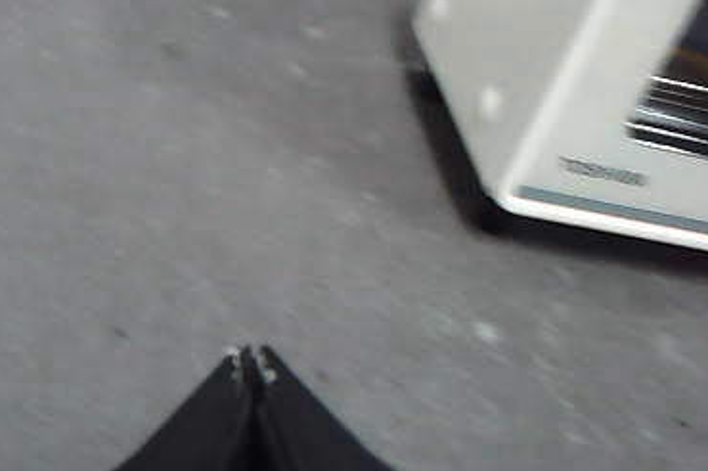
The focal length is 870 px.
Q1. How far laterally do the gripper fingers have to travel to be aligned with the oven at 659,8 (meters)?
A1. Looks like 0.157 meters to the right.

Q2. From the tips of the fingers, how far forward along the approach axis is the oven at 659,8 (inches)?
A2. Something like 9.4 inches.

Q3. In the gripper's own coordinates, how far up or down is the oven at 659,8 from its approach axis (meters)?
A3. You'd move 0.022 meters up.

